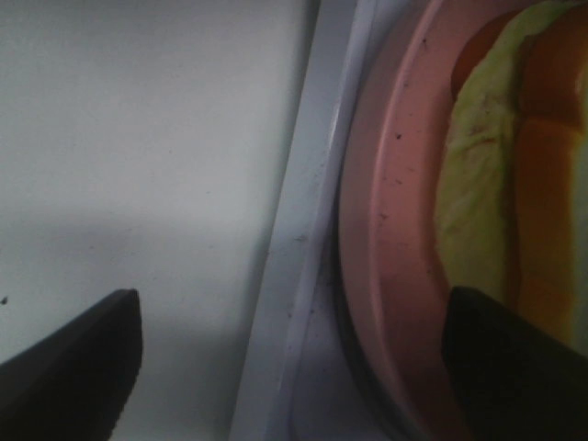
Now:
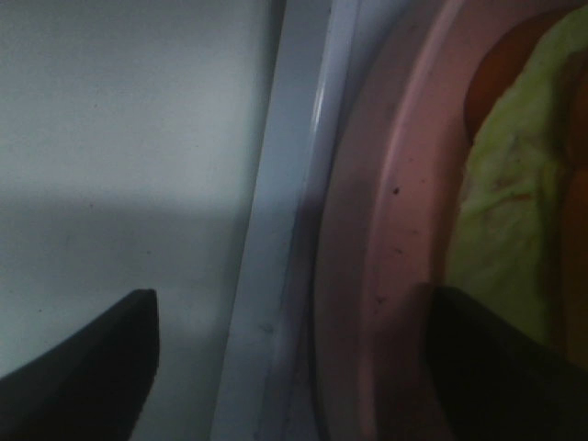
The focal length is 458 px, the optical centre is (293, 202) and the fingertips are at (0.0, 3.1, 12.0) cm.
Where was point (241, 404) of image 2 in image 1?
[279, 298]
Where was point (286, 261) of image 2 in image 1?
[317, 187]
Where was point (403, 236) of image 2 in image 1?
[403, 172]
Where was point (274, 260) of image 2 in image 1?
[307, 187]
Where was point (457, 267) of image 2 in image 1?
[444, 195]
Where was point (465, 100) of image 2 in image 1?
[452, 73]
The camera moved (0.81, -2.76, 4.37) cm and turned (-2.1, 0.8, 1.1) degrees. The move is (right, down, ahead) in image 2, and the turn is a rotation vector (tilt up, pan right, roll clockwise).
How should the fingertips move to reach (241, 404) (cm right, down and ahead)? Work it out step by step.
Same point in image 1: (279, 298)
Lens distortion: small
Corrected for the turn = (279, 298) rotated by (2.1, -0.8, -1.1) degrees = (274, 281)
Shift in y = 281 − 404 = -123 px
Pixels from centre = 281 − 202 = 79 px
Depth = (focal length × move down − pixels from centre × move ahead) ÷ shift = (458 × (-2.76) − 79 × 4.37) ÷ (-123) = (-1264.08 − 345.23) ÷ (-123) = -1609.31 ÷ (-123) = 13.1 cm
Right of the camera = (x − centre x) × depth ÷ focal length = (241 − 293) × 13.1 ÷ 458 = -1.5 cm
Down from the camera = (y − centre y) × depth ÷ focal length = (404 − 202) × 13.1 ÷ 458 = 5.8 cm
Offset = (right, down, depth) − fingertips = (-1.5, 5.8, 13.1) − (0.0, 3.1, 12.0) = (-1.5, 2.7, 1.1) cm
Would closing now pinch that exact spot? no
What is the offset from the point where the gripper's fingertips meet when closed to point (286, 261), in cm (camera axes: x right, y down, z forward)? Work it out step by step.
Same point in image 1: (317, 187)
Lens distortion: small
Corrected for the turn = (317, 187) rotated by (2.1, -0.8, -1.1) degrees = (310, 170)
Shift in y = 170 − 261 = -91 px
Pixels from centre = 170 − 202 = -32 px
Depth = (focal length × move down − pixels from centre × move ahead) ÷ shift = (458 × (-2.76) − (-32) × 4.37) ÷ (-91) = (-1264.08 − (-139.84)) ÷ (-91) = -1124.24 ÷ (-91) = 12.4 cm
Right of the camera = (x − centre x) × depth ÷ focal length = (286 − 293) × 12.4 ÷ 458 = -0.2 cm
Down from the camera = (y − centre y) × depth ÷ focal length = (261 − 202) × 12.4 ÷ 458 = 1.6 cm
Offset = (right, down, depth) − fingertips = (-0.2, 1.6, 12.4) − (0.0, 3.1, 12.0) = (-0.2, -1.5, 0.4) cm
Would closing now pinch that exact spot? maybe
